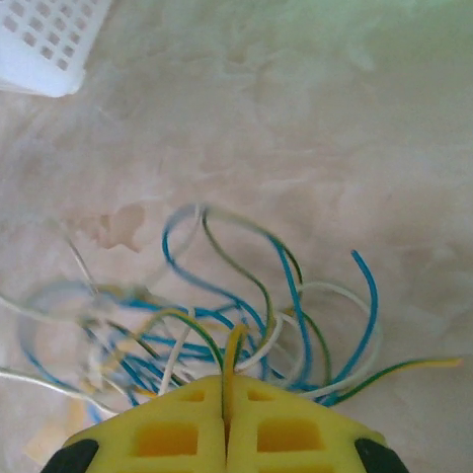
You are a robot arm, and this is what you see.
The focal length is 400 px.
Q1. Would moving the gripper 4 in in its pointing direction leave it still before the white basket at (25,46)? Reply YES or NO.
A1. YES

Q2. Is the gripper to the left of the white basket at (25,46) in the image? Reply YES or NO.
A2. NO

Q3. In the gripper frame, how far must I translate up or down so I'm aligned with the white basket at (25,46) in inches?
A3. Aligning the fingers with the white basket at (25,46), as seen in the wrist camera, takes a vertical move of 3.1 in up.

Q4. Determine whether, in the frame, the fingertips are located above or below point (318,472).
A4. The fingertips appear above point (318,472) in the frame.

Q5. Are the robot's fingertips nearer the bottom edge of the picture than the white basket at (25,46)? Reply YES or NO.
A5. YES.

